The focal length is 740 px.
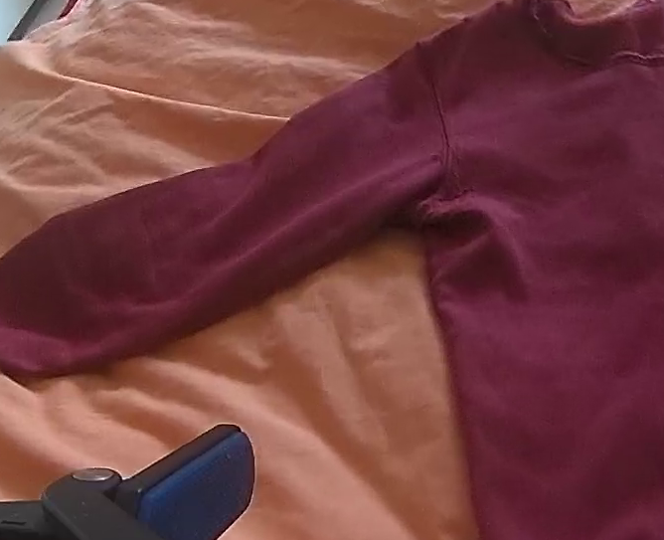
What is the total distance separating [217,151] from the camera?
0.564 metres

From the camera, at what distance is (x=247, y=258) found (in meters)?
0.487

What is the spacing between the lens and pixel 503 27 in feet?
1.862

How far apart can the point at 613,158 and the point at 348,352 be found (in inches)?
8.77

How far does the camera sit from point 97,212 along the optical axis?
51.8cm

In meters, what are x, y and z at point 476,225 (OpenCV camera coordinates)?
(0.092, -0.029, 0.474)

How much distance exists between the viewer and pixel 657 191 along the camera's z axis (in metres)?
0.459

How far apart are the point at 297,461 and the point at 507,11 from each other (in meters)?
0.388

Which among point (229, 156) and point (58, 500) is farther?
point (229, 156)

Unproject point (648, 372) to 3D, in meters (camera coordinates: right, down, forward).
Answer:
(0.178, 0.059, 0.395)

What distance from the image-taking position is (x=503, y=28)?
1.862 ft

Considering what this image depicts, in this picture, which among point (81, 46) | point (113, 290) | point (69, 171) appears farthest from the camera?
point (81, 46)

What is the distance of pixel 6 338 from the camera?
1.558 feet

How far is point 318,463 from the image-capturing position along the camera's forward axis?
40.8 cm

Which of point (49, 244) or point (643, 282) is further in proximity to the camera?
point (49, 244)

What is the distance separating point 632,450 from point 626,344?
68 mm

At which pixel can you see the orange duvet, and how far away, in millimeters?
(306,34), 625 millimeters

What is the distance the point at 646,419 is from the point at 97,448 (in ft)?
1.025
